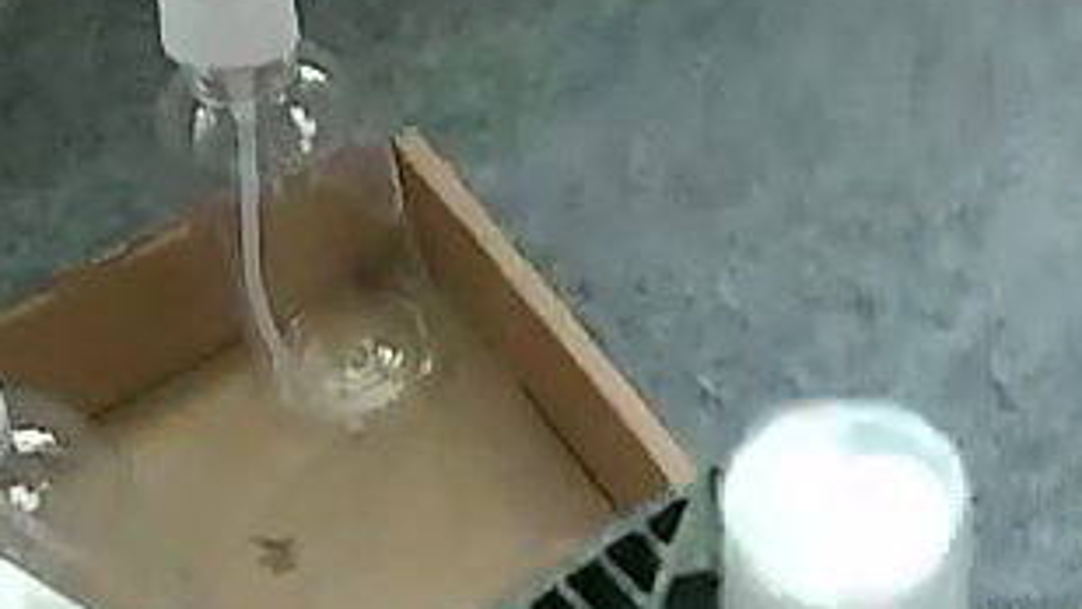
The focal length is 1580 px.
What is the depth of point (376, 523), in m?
0.337
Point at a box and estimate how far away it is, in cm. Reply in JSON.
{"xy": [526, 446], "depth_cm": 35.0}
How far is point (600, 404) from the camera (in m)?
0.318
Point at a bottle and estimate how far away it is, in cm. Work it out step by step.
Location: (295, 180)
Opposite edges: (169, 152), (341, 83)
Size in the image = √((341 − 169)² + (152 − 83)²) = 185 px
Actual size ≈ 3.3 cm
Distance from the camera = focal length × actual size ÷ size in the image = 1580 × 3.3 ÷ 185 = 28.2 cm
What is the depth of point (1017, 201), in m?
0.396
